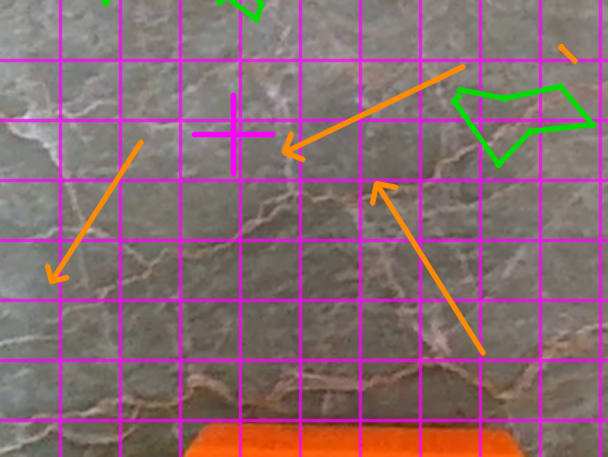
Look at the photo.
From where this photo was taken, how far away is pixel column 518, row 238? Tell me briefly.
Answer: Somewhere near 9.3 cm.
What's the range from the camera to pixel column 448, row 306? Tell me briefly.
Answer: That's 9.4 cm.
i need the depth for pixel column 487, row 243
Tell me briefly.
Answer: Roughly 9.4 cm.
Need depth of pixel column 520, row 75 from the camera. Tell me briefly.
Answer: It's 9.2 cm away.
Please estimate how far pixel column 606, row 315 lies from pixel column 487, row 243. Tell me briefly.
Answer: Around 1.5 cm, point to point.
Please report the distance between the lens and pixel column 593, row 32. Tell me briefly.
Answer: Approximately 9.2 cm.
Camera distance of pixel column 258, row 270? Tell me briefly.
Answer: The depth is 9.6 cm.
